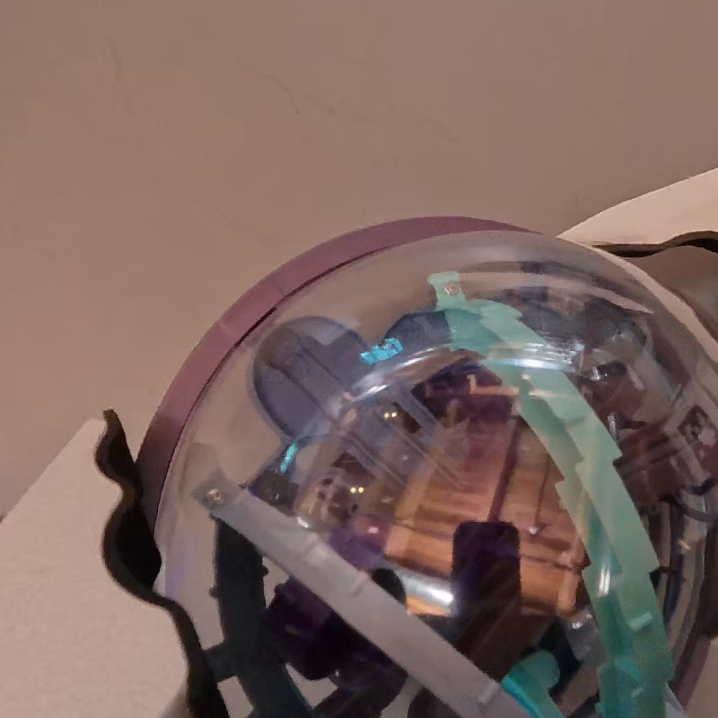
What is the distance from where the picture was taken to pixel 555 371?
113mm

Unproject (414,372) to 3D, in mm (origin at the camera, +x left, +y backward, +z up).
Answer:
(-11, -115, -3)

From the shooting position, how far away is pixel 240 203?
10.26 inches

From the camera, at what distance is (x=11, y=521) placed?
0.334 feet

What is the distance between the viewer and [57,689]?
0.235 ft

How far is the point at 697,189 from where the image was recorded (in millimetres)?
151

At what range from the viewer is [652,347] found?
11.8 cm

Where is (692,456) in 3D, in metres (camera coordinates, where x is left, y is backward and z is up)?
(-0.065, -0.109, -0.019)

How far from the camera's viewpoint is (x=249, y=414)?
0.121 metres

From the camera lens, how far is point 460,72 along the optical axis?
10.65 inches

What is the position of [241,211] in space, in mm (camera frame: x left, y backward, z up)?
(40, -260, 52)

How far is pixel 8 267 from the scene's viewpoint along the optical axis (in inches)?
10.10
